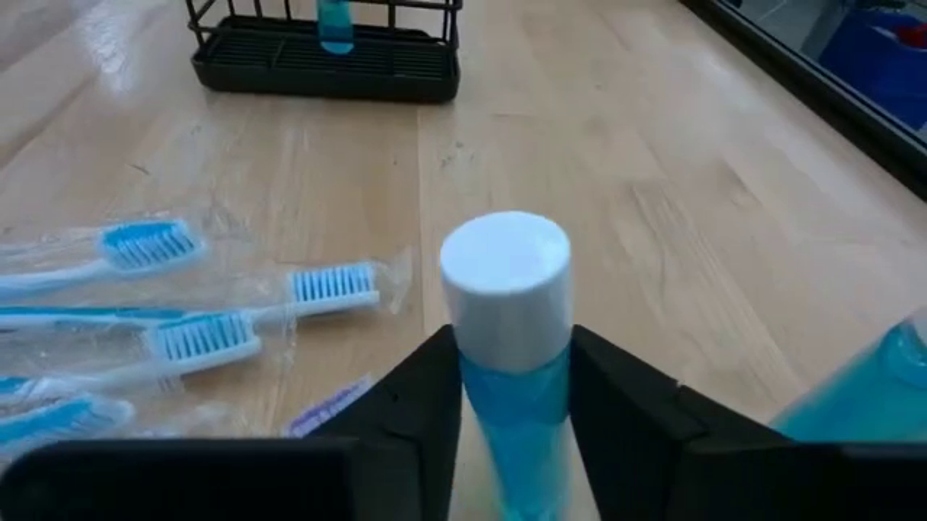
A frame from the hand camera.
Planning a pinch grasp: is the white cap seen at 507,281 narrower than the 0.01 metres finger gap? Reply YES or NO. -> NO
How far back from the lens is the white cap seen at 507,281 in metres? Answer in a sentence. -> Its depth is about 0.076 metres.
Compute the depth of the small blue bottle seen at 866,405 in camera coordinates. Report lengths in metres. Answer in a sentence. -> The small blue bottle seen at 866,405 sits about 0.108 metres away.
Estimate the distance from the camera to the toothbrush seen at 149,246. Report lengths in metres. Answer in a sentence. -> The depth is 0.142 metres.
